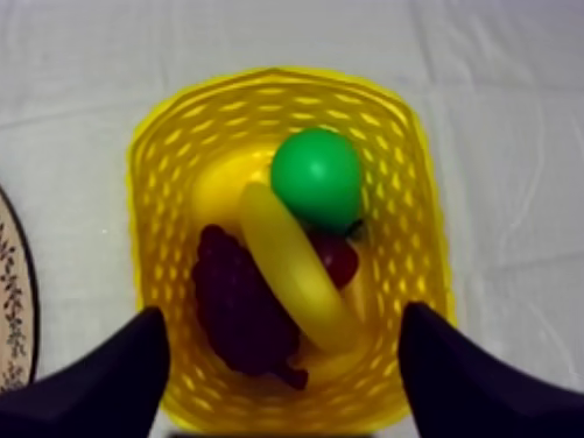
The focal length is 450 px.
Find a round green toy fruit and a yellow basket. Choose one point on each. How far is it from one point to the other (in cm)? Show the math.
Round green toy fruit: pixel (315, 168), depth ≈ 30.6 cm
Yellow basket: pixel (236, 113), depth ≈ 29.9 cm
Difference across the image ≈ 6.5 cm
Depth difference = 30.6 - 29.9 = 0.7 cm
Straight-line distance = sqrt(difference across the image^2 + depth difference^2) = sqrt(6.5^2 + 0.7^2) = 6.5 cm
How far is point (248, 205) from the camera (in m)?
0.301
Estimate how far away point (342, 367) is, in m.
0.330
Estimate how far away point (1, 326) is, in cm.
30.9
